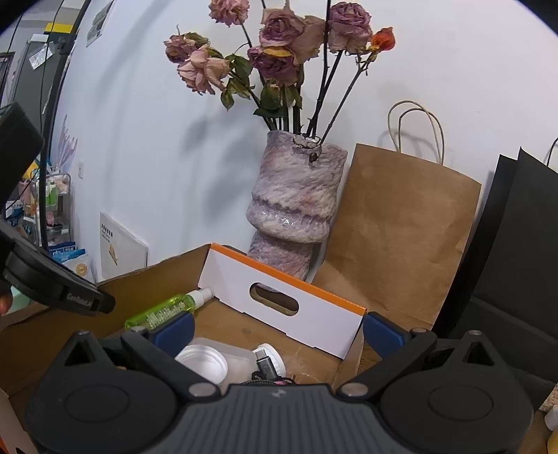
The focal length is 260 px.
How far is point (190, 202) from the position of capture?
0.632 m

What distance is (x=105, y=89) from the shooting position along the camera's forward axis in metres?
0.830

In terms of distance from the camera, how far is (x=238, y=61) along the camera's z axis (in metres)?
0.336

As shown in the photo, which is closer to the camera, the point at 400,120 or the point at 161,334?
the point at 161,334

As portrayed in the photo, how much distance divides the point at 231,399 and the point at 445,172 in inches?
14.65

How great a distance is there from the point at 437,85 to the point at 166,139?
678 mm

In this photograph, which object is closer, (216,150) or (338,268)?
(338,268)

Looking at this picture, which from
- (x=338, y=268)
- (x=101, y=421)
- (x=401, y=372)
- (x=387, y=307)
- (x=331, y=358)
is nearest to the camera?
(x=101, y=421)

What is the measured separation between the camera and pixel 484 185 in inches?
12.10

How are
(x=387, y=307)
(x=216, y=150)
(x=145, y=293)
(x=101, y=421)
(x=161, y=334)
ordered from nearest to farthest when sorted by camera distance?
(x=101, y=421) < (x=161, y=334) < (x=145, y=293) < (x=387, y=307) < (x=216, y=150)

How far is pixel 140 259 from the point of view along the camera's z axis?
0.807m

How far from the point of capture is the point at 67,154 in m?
1.190

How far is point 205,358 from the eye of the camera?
198 mm

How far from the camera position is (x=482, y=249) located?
0.877 ft

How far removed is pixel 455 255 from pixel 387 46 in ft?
0.915

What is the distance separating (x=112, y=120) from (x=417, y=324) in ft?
3.964

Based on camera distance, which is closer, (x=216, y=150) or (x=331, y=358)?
(x=331, y=358)

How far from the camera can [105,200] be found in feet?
2.997

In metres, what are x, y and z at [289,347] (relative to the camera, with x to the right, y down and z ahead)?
(0.011, 0.113, 0.298)

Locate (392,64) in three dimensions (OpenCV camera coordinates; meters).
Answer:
(0.195, -0.327, 0.331)

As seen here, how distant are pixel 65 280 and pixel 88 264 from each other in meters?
1.312

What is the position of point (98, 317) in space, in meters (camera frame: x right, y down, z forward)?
(-0.180, 0.065, 0.206)

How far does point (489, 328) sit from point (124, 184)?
1.066 m
